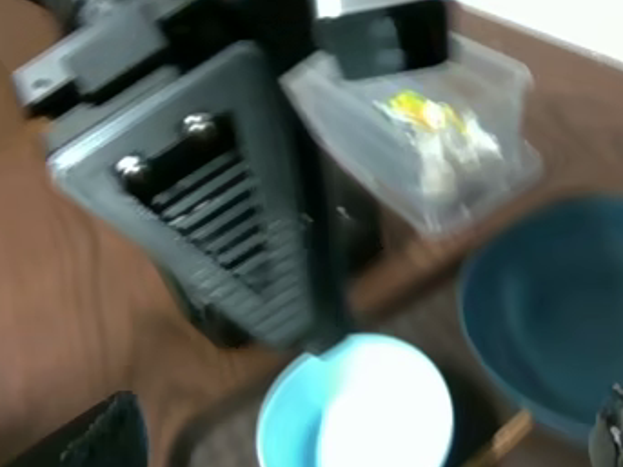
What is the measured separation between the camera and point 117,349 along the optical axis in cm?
52.7

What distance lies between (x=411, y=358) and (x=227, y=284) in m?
0.24

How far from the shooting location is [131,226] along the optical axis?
0.16 meters

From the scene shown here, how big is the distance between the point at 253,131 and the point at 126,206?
39 millimetres

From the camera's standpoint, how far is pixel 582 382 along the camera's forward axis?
1.219 ft

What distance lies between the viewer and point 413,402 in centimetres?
38.7

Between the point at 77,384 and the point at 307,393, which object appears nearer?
the point at 307,393

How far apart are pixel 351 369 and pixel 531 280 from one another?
150 mm

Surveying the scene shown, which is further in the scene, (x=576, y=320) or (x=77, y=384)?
(x=77, y=384)

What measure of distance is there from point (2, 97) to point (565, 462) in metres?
0.85

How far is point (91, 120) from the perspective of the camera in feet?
0.54

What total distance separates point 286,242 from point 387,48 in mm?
76

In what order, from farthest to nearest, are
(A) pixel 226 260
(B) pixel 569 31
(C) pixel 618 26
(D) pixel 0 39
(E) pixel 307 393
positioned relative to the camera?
(D) pixel 0 39 > (B) pixel 569 31 > (C) pixel 618 26 > (E) pixel 307 393 > (A) pixel 226 260

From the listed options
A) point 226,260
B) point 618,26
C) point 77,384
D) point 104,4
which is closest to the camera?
point 226,260

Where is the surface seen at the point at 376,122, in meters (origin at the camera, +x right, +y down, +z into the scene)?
(0.060, -0.100, 0.530)

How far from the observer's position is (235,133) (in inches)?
6.25

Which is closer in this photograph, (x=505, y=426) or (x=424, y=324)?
(x=505, y=426)

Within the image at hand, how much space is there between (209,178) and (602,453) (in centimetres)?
11.4

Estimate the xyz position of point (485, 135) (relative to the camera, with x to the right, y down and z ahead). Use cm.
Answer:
(15.1, -8.5, 49.6)

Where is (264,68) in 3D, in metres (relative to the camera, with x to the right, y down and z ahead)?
(-0.012, -0.044, 0.156)

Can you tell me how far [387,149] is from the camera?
1.732ft

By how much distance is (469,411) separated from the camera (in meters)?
0.39

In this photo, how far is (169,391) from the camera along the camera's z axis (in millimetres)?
476
